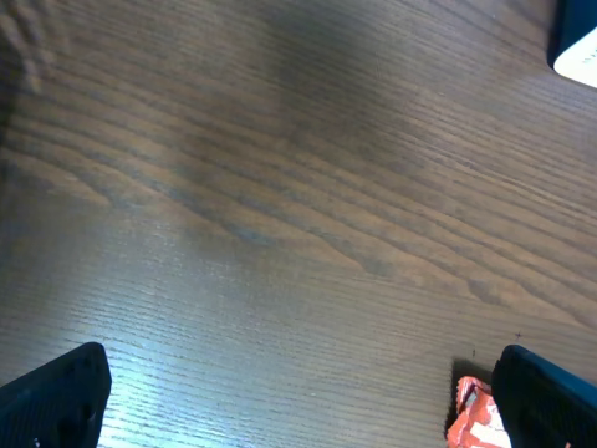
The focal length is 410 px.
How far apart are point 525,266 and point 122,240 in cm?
27.7

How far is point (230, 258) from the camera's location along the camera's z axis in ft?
0.82

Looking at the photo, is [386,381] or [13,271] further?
[386,381]

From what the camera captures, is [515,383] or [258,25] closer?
[515,383]

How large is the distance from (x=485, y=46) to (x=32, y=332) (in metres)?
0.35

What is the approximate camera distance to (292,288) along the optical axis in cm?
25.6

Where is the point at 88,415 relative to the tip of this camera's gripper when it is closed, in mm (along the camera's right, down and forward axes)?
(-47, 10, -4)

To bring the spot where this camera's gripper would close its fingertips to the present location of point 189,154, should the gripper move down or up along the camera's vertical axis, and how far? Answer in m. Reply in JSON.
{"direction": "up", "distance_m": 0.076}

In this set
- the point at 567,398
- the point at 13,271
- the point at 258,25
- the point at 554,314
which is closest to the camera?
the point at 567,398

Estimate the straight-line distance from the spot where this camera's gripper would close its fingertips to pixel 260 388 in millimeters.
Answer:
168

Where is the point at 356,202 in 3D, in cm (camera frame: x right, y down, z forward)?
(3.8, -1.4, 26.9)

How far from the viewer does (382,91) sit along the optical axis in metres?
0.28

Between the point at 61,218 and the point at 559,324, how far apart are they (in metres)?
0.34

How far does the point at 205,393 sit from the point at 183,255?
0.08 meters

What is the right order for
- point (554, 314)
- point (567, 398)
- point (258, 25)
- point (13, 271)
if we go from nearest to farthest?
point (567, 398) → point (13, 271) → point (258, 25) → point (554, 314)

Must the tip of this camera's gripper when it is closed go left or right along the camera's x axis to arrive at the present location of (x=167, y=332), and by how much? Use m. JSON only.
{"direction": "left", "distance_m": 0.077}

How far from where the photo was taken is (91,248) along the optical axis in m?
0.23

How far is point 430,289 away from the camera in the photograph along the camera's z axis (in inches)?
10.92

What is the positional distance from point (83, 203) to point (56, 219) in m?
0.02

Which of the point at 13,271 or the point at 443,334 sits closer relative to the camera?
the point at 13,271

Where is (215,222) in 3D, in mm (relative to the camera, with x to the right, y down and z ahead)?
(-51, -1, 248)

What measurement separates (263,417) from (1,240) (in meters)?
0.18

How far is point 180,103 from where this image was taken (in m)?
0.25

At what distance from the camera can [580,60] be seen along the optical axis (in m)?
0.29

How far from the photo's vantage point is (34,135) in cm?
22.9

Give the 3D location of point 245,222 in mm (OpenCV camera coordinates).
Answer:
(-33, -1, 252)

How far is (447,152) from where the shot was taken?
287 mm
